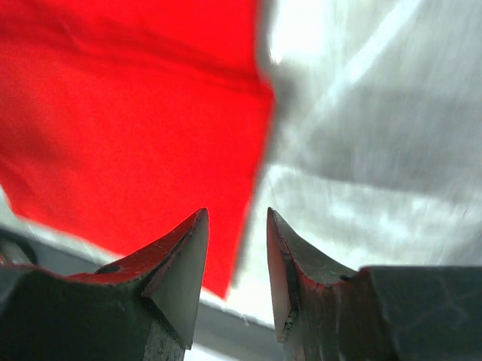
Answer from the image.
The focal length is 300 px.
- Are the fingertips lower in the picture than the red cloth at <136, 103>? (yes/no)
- Yes.
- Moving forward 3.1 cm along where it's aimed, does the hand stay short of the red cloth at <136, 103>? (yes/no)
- Yes.
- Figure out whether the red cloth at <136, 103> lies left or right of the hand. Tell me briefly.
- Left, judging by the image.
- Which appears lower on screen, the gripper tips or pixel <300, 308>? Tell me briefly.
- Pixel <300, 308> is lower in the photo.
